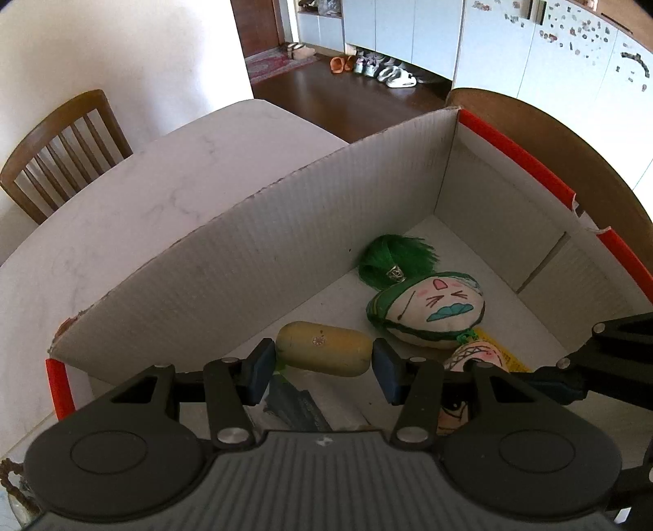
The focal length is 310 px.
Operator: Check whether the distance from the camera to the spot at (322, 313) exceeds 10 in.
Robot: No
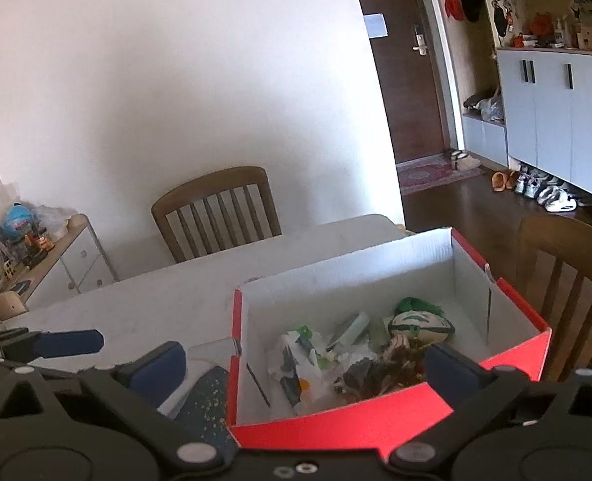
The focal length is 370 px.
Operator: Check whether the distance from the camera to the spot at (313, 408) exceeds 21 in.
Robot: No
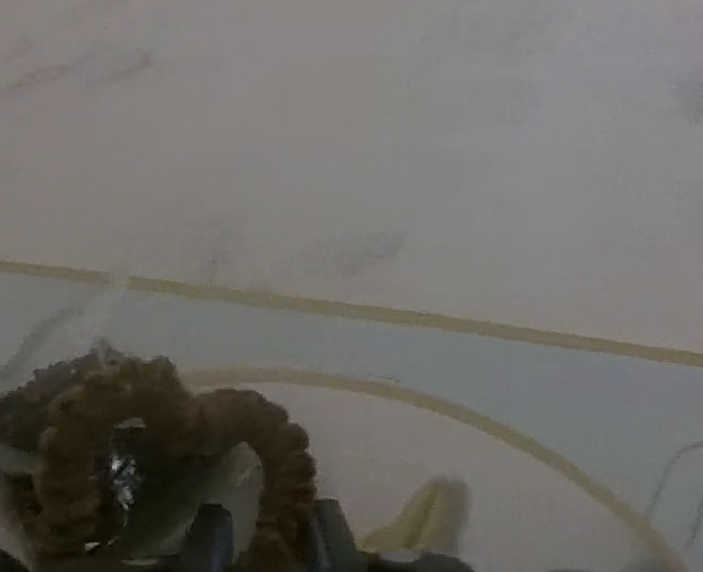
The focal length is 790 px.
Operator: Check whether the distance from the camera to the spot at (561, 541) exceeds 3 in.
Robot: Yes
